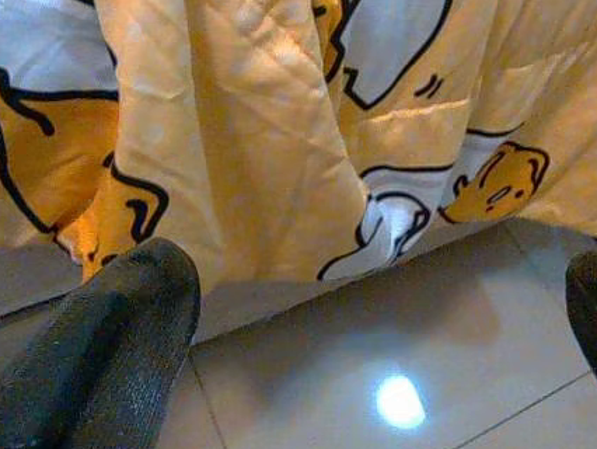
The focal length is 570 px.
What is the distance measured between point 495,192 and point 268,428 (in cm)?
39.2

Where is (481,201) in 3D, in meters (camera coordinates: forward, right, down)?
(0.616, 0.202, -0.025)

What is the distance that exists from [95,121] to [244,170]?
88 millimetres

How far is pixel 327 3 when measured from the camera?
0.31 metres

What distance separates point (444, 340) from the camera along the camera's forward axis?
803 mm

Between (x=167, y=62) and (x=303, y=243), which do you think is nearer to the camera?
(x=167, y=62)

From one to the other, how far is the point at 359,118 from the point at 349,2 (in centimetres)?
9.0

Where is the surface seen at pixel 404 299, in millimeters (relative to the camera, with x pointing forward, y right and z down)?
(822, 154, 109)

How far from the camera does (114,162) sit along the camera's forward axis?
11.74 inches

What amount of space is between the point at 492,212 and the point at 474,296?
0.23m

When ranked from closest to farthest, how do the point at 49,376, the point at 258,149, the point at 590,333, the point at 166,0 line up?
the point at 49,376 → the point at 590,333 → the point at 166,0 → the point at 258,149

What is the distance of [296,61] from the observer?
0.997ft

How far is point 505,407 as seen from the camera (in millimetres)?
765

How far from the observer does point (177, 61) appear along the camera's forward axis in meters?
0.28

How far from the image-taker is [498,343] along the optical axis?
0.81 metres

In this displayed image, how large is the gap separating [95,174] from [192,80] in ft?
0.32

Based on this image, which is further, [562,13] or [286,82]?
[562,13]

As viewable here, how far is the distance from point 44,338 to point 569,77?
1.775ft

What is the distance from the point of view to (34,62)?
0.942 feet

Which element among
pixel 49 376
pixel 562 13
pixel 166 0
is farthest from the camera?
pixel 562 13

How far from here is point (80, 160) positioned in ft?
1.11

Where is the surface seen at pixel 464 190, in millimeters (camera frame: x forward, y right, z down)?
(598, 178, -36)

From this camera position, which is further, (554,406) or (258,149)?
(554,406)
